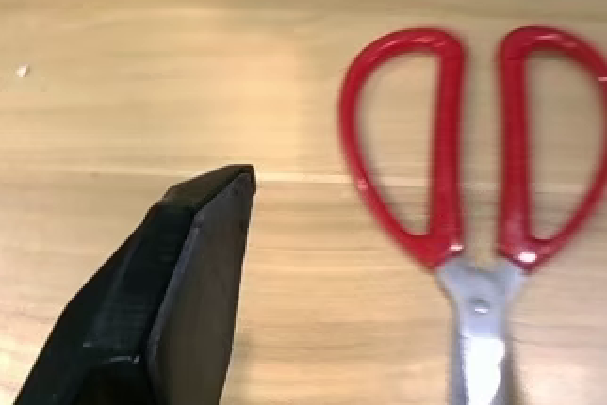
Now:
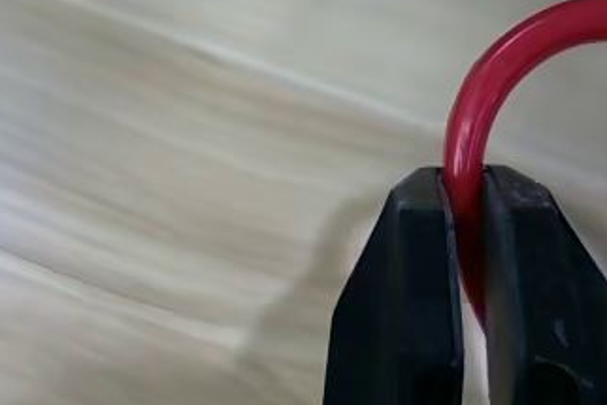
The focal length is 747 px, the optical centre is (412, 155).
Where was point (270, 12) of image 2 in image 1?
[290, 127]
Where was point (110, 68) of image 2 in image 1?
hidden
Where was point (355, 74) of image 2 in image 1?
[379, 159]
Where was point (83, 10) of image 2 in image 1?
[132, 175]
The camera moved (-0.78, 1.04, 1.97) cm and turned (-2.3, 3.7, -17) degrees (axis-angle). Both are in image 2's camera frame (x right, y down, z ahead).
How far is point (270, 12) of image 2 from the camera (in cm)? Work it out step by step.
Same point in image 1: (290, 127)
Lens distortion: small
Without the rotation = (290, 127) rotated by (2.3, -3.7, 17) degrees = (258, 55)
Disparity in y = 55 − 12 = 43 px
Pixels from centre = 55 − 155 = -100 px
Depth = (focal length × move down − pixels from centre × move ahead) / disparity = (747 × 1.04 − (-100) × 1.97) / 43 = (776.88 − (-197)) / 43 = 973.88 / 43 = 22.6 cm
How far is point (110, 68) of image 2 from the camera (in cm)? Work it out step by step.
Same point in image 1: hidden, so can't triangulate
Depth ≈ 21.6 cm
